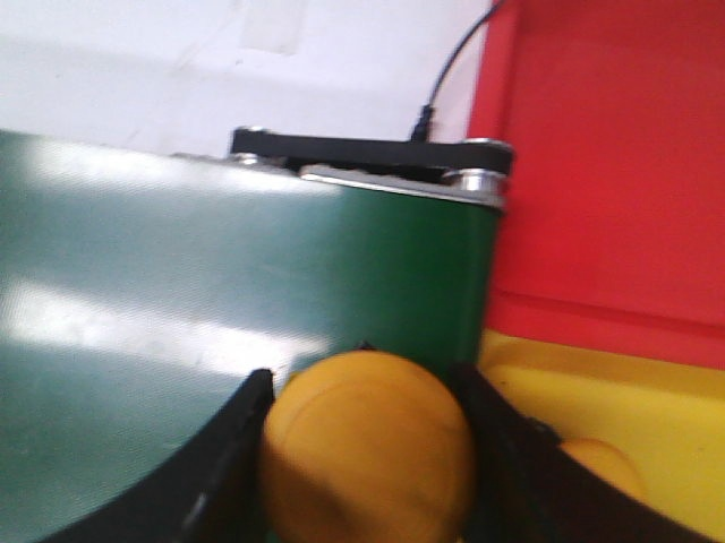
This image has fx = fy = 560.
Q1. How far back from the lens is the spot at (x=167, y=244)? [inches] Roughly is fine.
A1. ~8 in

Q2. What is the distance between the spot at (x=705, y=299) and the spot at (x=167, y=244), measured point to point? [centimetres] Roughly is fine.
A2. ~26 cm

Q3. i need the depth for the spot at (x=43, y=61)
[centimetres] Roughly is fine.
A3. ~30 cm

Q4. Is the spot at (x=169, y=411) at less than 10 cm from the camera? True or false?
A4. false

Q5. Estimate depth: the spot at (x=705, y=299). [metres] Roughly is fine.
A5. ~0.28 m

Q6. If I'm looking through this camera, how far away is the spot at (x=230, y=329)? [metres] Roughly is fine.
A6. ~0.20 m

